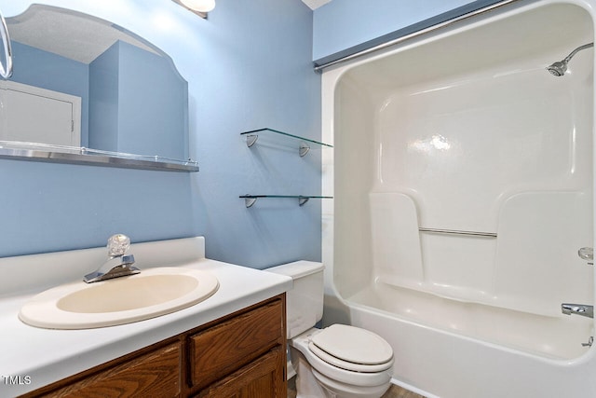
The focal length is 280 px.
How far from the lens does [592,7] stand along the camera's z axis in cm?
123

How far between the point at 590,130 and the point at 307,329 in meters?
2.01

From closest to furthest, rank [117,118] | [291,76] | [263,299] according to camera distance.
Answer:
[263,299] → [117,118] → [291,76]

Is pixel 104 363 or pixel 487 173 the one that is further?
pixel 487 173

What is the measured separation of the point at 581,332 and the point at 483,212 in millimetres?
813

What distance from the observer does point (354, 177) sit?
2279 mm

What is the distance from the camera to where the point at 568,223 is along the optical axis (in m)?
1.67

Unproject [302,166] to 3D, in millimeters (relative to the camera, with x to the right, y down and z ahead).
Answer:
(27, -214, 1868)

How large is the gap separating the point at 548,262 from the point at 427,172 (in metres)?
0.93

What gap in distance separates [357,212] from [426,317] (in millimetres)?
924

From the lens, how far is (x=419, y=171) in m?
2.30

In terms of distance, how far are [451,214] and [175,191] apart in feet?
6.32

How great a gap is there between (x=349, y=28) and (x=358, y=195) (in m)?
1.18

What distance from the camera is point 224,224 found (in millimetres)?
1380

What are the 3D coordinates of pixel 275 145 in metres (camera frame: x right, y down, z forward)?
(-0.13, -0.31, 1.67)

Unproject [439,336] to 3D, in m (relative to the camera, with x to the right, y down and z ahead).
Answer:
(0.75, 0.73, 1.51)

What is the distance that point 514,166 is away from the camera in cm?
192

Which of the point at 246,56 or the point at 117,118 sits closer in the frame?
the point at 117,118

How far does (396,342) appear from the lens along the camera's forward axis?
165 cm

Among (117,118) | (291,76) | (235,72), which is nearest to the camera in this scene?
(117,118)

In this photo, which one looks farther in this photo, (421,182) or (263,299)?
(421,182)

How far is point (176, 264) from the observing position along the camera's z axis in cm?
114

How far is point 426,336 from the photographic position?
5.08ft
